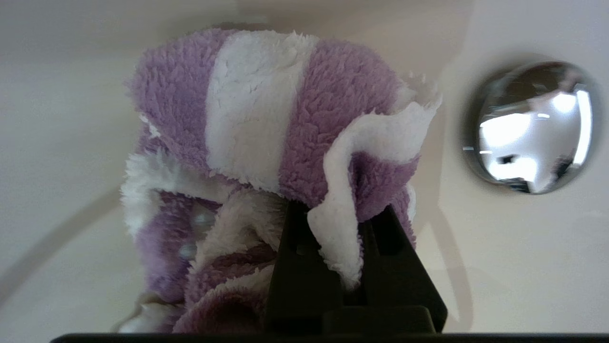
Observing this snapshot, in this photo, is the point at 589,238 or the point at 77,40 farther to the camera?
the point at 589,238

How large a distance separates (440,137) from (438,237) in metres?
0.059

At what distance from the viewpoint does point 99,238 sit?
147 millimetres

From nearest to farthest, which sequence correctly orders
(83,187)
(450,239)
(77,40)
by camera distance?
(77,40), (83,187), (450,239)

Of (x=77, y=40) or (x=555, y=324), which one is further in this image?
(x=555, y=324)

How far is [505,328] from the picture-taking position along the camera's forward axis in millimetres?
193

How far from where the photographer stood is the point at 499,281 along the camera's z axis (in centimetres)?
19.0

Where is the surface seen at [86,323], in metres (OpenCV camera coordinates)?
(-0.106, 0.071, 0.147)

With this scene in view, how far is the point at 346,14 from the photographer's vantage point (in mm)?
153

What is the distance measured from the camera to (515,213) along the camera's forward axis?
0.608 ft

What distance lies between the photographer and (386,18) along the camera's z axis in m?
0.156

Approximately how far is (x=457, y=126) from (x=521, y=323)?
0.440ft

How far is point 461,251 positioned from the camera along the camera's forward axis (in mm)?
186

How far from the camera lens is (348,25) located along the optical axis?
6.11 inches

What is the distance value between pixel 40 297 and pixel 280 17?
0.170 m

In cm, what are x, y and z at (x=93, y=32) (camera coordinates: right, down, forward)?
(-8.0, -5.4, 11.5)

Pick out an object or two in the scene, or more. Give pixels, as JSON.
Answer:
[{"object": "towel", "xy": [266, 124]}]

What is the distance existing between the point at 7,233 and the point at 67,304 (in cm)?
4.1
